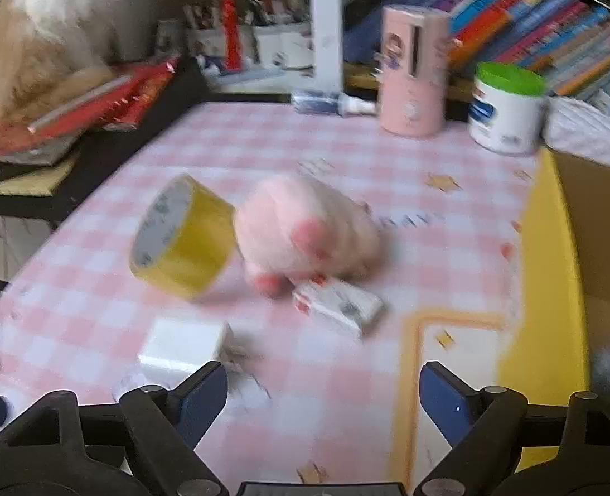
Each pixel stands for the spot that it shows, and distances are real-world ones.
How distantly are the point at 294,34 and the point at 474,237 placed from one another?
545 mm

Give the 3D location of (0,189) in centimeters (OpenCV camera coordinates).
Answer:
(-42.4, -8.7, 46.5)

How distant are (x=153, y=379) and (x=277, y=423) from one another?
3.40 inches

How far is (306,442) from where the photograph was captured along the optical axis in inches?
8.79

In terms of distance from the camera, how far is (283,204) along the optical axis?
26.3cm

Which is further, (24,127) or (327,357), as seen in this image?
(24,127)

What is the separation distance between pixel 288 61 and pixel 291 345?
0.625 metres

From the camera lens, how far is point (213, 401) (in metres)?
0.118

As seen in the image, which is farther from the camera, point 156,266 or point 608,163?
point 608,163

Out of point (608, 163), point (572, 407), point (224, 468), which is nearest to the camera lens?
point (572, 407)

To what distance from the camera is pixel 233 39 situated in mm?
569

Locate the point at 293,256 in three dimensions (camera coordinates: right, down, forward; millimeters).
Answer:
(-7, 6, 267)

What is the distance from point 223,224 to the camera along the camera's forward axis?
0.285 m

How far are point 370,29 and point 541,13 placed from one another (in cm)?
27.6

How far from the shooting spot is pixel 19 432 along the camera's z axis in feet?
0.209

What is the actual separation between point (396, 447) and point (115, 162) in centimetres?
45.8

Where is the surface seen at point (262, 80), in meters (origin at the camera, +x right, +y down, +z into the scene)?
(-0.078, -0.304, 0.715)

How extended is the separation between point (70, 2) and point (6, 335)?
0.483 meters

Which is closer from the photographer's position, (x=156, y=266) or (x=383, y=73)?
(x=156, y=266)

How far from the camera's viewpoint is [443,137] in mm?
516

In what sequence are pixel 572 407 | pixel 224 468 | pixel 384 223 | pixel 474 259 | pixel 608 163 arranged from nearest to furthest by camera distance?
pixel 572 407 < pixel 224 468 < pixel 474 259 < pixel 384 223 < pixel 608 163

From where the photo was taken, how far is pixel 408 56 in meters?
0.447

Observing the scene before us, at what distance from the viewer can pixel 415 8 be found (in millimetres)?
452
